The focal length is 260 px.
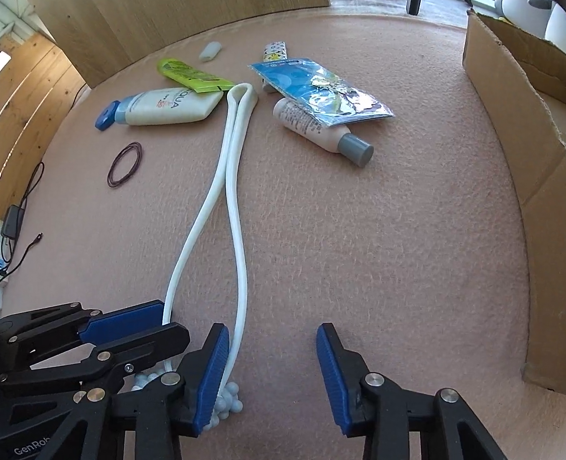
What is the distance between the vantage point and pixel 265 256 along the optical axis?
5.75 inches

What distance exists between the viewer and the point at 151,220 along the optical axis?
0.185 m

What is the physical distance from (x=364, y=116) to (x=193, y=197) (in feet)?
0.422

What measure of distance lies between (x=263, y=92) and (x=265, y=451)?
26.0 cm

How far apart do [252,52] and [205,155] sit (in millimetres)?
153

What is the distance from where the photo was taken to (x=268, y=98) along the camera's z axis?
198 millimetres

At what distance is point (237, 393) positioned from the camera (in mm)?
120

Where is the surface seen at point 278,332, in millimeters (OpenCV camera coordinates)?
(-2, 53, 128)

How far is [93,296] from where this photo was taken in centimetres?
18.0

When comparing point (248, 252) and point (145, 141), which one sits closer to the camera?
point (248, 252)

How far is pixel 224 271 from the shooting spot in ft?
0.493

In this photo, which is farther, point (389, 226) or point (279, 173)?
point (279, 173)

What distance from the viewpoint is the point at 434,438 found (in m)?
0.048

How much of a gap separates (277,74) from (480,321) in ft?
0.697

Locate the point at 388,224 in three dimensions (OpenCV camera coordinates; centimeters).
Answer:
(5.8, -0.4, 13.3)

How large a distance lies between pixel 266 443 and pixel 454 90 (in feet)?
0.922

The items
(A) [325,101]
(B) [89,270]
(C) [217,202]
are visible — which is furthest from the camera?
(B) [89,270]

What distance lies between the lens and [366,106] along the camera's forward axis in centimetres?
15.1

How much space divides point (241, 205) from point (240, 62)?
185mm

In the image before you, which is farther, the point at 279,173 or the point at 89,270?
the point at 89,270

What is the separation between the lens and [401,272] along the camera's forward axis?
122mm

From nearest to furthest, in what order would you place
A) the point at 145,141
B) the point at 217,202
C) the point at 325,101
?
the point at 325,101, the point at 217,202, the point at 145,141

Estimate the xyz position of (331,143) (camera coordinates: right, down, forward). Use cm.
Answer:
(2.9, -5.2, 14.8)
